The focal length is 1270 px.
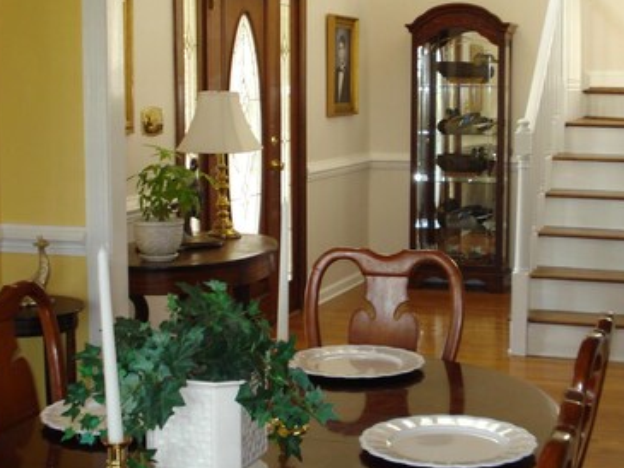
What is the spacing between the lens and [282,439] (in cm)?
228

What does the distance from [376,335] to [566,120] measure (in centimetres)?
478

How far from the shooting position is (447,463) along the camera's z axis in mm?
2392

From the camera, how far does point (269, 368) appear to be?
2152mm

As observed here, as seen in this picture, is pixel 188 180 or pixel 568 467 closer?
pixel 568 467

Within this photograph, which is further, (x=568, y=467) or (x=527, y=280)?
(x=527, y=280)

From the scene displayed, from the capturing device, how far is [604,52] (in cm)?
867

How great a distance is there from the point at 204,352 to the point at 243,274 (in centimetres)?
277

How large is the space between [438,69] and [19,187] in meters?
4.57

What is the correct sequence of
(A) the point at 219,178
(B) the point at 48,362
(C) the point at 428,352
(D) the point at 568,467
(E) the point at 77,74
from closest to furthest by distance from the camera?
1. (D) the point at 568,467
2. (B) the point at 48,362
3. (E) the point at 77,74
4. (A) the point at 219,178
5. (C) the point at 428,352

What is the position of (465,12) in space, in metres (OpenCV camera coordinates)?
(1.03, -1.48, 8.53)

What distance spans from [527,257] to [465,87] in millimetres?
2043

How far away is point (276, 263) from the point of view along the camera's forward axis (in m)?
5.67

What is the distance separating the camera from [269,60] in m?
7.15

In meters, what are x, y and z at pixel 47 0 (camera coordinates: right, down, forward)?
(-0.93, -0.82, 4.46)

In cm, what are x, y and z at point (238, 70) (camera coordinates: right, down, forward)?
(-39, -88, 683)

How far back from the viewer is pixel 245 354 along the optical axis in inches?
84.0

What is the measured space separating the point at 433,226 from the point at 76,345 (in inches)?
176

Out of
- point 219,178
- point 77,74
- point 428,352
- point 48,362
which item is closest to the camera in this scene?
point 48,362

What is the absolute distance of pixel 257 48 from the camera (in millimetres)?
7032

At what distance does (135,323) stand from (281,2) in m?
5.35

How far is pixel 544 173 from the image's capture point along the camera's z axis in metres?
7.53

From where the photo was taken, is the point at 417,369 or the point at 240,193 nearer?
the point at 417,369
